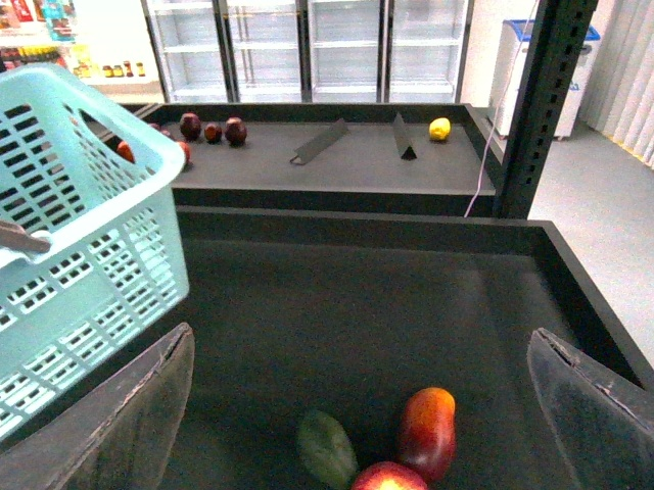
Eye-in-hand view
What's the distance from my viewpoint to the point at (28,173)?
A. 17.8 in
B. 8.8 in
A. 17.8 in
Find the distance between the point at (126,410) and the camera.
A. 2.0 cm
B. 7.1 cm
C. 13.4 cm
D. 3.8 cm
B. 7.1 cm
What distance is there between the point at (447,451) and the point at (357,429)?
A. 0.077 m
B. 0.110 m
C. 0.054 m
B. 0.110 m
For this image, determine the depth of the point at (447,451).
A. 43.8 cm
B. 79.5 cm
A. 43.8 cm
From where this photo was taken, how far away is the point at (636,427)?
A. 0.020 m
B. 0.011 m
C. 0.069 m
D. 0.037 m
C. 0.069 m
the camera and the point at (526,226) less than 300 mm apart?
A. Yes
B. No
B. No
